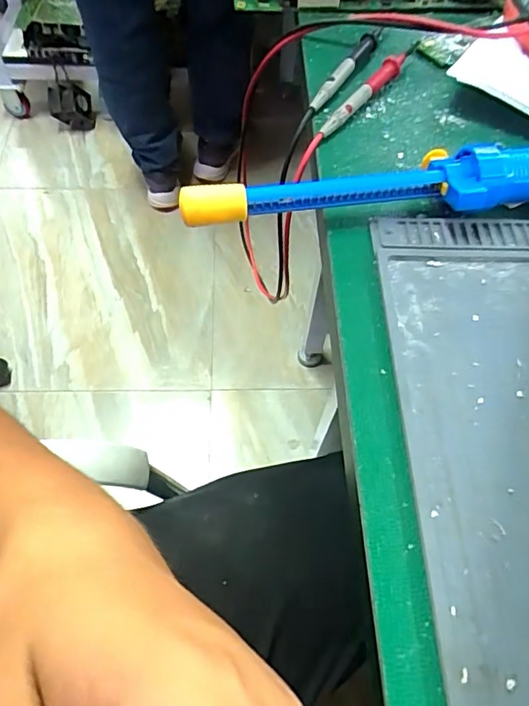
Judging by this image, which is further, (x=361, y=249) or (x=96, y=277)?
(x=96, y=277)

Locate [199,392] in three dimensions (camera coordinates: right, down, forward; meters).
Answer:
(-0.141, 0.085, 1.079)

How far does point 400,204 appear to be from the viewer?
27.9 centimetres

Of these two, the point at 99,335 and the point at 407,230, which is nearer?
the point at 407,230

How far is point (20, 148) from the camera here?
1.440 meters

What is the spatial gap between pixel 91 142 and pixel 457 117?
1.437 meters

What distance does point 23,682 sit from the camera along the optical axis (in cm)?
9.5

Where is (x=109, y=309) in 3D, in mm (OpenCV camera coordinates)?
(-361, -101, 1168)

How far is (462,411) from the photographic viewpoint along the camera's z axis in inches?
8.74

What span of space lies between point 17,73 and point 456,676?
1.724 m

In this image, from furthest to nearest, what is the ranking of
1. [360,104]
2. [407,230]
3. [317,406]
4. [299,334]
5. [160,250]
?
1. [160,250]
2. [299,334]
3. [317,406]
4. [360,104]
5. [407,230]

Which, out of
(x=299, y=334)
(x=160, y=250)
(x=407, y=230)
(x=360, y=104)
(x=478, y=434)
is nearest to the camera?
(x=478, y=434)

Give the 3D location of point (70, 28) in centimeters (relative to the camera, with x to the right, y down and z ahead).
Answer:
(-49.6, -82.9, 128.2)

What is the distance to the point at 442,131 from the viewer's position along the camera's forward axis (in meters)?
0.328

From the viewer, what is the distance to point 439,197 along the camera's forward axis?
27.7 cm

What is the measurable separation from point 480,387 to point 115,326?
102.4 cm

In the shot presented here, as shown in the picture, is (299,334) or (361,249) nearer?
(361,249)

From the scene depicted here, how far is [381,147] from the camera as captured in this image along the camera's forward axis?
31.7cm

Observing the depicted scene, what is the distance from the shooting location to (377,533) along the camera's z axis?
195 mm

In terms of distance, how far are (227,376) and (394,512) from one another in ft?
2.932

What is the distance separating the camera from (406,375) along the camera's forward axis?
23.0cm

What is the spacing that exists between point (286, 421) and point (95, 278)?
58.6cm

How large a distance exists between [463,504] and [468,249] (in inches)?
5.40
